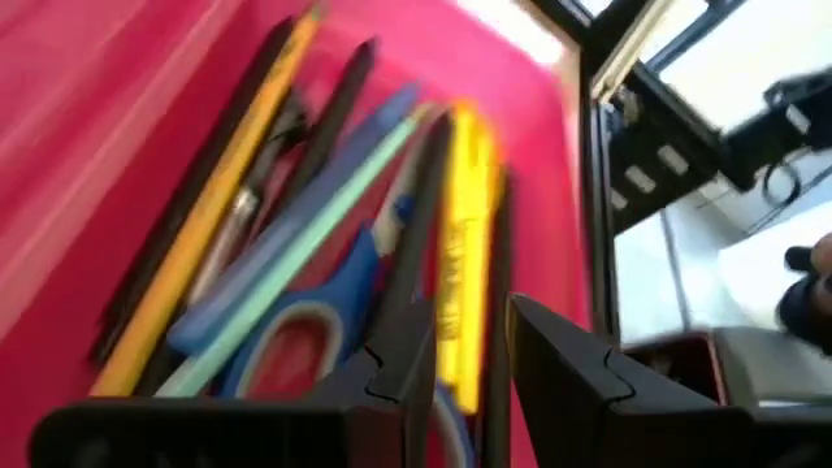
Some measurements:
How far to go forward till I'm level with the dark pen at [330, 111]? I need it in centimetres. 8.5 cm
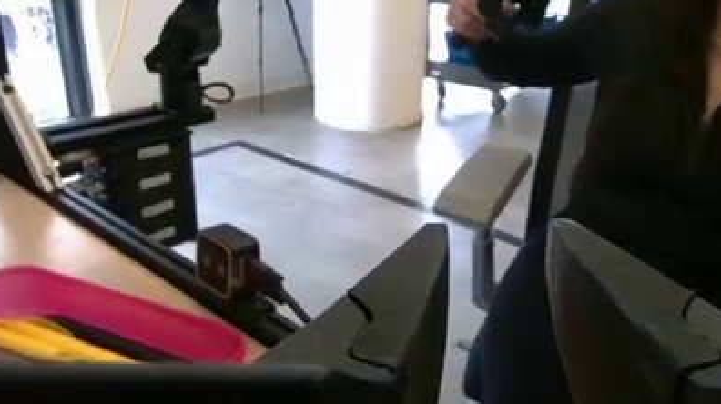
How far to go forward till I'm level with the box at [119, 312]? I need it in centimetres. 24.9 cm
